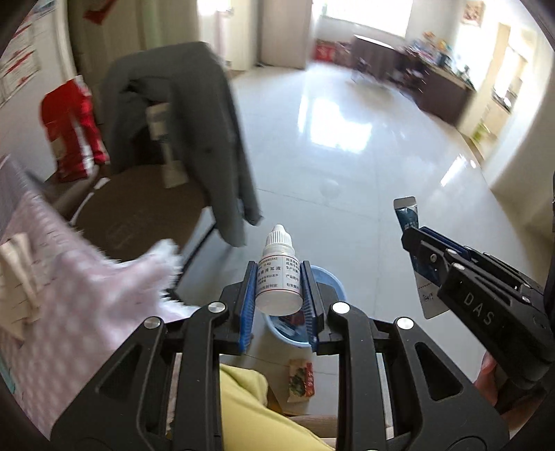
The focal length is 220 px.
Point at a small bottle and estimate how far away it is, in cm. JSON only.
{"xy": [278, 276], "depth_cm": 10.4}
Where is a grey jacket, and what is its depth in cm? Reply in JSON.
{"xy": [184, 75], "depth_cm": 36.9}
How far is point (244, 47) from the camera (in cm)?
219.9
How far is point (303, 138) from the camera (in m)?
1.49
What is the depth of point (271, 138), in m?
1.45
